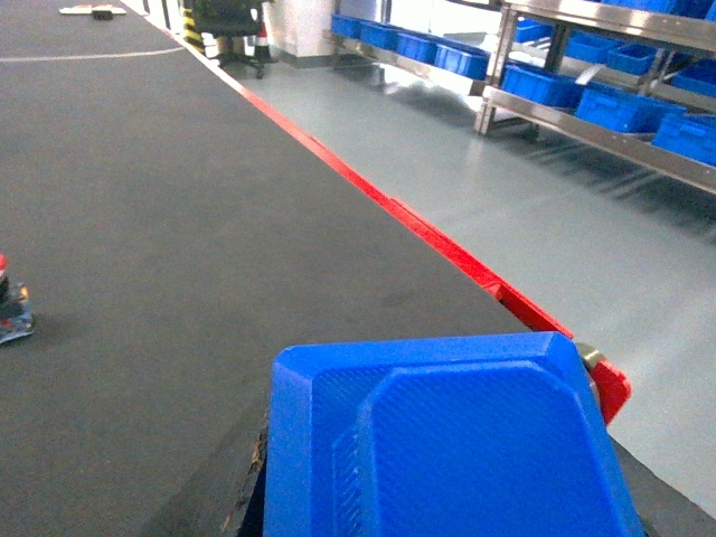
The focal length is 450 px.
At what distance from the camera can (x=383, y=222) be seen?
61.8 cm

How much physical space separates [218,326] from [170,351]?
0.049 m

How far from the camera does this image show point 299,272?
1.675ft

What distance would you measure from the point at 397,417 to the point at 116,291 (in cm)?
47.3

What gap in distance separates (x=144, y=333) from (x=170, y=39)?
1.278 metres

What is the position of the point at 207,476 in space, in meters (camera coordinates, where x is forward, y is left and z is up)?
(0.069, 0.025, -0.030)

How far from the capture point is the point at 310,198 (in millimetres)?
659

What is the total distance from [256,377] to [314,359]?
1.101 ft

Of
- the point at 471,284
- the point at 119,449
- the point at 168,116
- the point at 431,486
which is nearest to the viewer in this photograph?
the point at 431,486

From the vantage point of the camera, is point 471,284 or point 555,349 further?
point 471,284

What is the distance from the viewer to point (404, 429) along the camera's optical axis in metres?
0.061

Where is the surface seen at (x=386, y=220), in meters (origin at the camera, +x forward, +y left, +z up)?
(0.622, -0.026, 0.082)

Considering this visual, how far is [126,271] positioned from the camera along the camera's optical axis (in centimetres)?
48.6

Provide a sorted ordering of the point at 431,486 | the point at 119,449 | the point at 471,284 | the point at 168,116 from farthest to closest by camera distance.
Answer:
the point at 168,116 → the point at 471,284 → the point at 119,449 → the point at 431,486

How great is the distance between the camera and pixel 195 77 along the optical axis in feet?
3.534

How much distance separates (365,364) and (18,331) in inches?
17.48

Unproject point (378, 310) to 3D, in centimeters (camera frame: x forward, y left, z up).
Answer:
(46.8, -1.1, -3.1)

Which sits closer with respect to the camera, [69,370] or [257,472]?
[257,472]

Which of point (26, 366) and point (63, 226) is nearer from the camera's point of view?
point (26, 366)

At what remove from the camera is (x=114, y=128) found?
2.659ft

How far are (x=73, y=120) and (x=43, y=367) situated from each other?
0.642m

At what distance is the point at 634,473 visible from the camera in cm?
6.9

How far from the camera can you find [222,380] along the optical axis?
379mm
